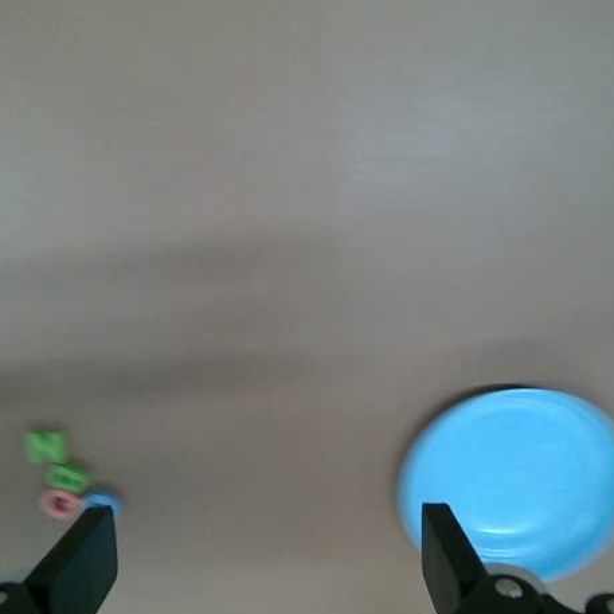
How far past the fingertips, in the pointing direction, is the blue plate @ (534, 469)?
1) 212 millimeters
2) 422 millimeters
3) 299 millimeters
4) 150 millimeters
3
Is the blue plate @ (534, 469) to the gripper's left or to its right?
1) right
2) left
1
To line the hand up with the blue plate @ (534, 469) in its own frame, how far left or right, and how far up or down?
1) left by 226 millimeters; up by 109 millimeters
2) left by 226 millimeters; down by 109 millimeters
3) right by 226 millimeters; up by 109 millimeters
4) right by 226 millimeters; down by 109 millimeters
4
